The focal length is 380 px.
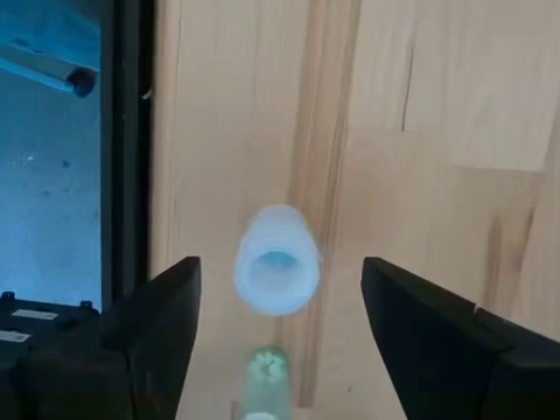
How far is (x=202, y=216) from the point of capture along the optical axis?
0.628ft

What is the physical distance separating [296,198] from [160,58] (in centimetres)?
9.6

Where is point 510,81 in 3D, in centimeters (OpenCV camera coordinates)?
(10.2, -5.8, 17.3)

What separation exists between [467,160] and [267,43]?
0.108 m

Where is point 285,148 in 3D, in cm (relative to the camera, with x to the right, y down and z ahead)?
(0.2, -3.0, 18.3)

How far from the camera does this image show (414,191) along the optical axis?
0.605ft

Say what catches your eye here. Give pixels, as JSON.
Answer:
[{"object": "white bottle", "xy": [274, 259]}]

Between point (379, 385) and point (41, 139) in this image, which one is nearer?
point (379, 385)

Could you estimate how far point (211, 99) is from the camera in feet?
0.590

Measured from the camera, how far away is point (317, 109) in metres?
0.179

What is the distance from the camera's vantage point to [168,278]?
85mm

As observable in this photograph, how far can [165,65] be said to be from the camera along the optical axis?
0.583ft

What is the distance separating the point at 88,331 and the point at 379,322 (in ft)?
0.223

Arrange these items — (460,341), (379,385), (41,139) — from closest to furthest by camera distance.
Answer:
(460,341) < (379,385) < (41,139)

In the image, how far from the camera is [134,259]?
195mm

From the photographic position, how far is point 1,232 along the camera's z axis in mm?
1005

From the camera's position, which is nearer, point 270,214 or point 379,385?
point 270,214

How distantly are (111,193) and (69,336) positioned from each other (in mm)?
138
